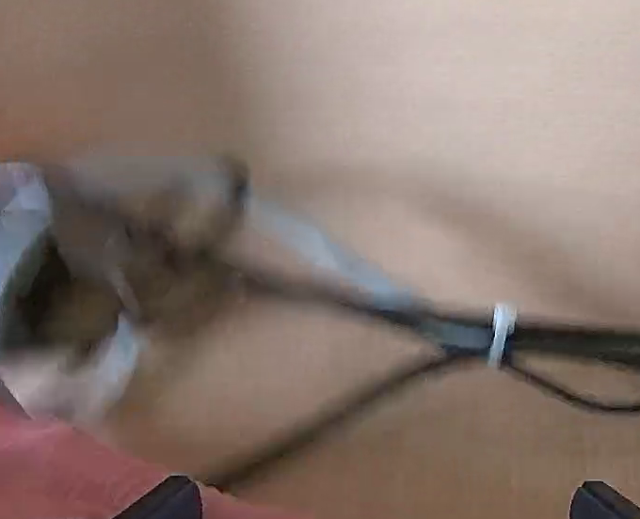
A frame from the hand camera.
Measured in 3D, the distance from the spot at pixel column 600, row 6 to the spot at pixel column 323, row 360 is 15.8cm.
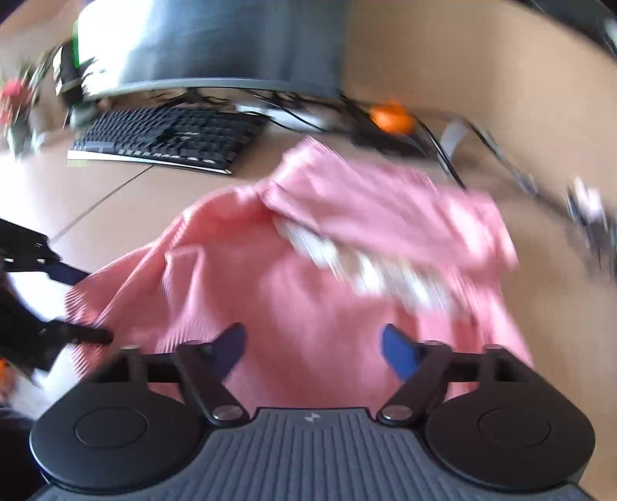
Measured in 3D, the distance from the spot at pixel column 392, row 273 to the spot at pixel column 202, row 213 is 15.9cm.
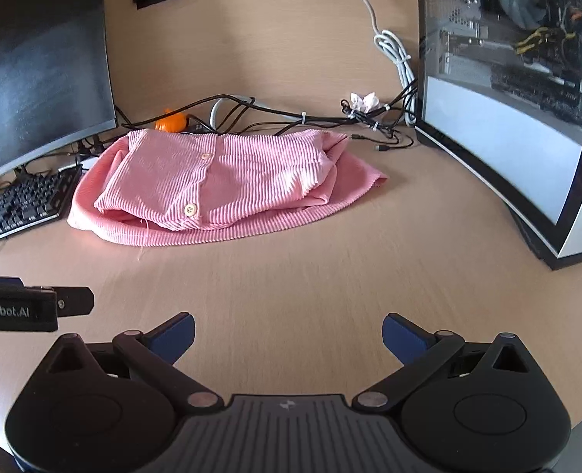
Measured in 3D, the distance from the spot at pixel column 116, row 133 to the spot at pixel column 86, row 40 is 22.7cm.
